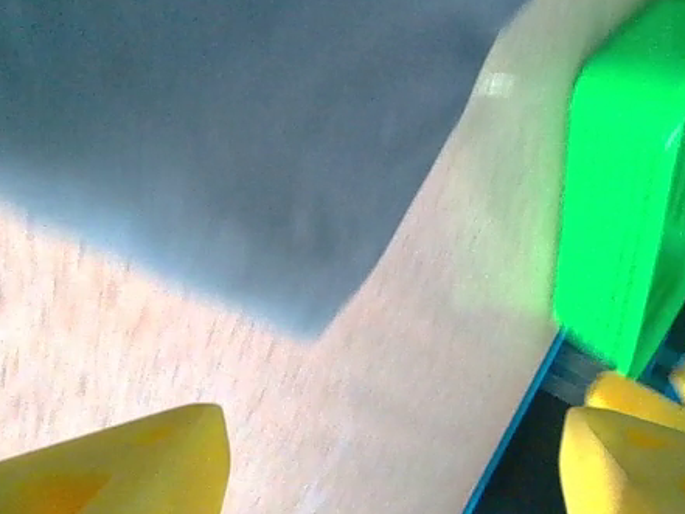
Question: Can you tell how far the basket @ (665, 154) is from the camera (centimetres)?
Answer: Roughly 39.7cm

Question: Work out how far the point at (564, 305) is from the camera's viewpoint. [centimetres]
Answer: Roughly 60.3cm

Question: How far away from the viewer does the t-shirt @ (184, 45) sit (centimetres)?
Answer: Roughly 18.3cm

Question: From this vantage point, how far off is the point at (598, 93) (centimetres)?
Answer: Roughly 43.9cm

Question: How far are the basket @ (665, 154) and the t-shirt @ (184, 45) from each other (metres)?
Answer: Roughly 0.345m

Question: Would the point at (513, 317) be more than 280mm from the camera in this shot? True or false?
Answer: True

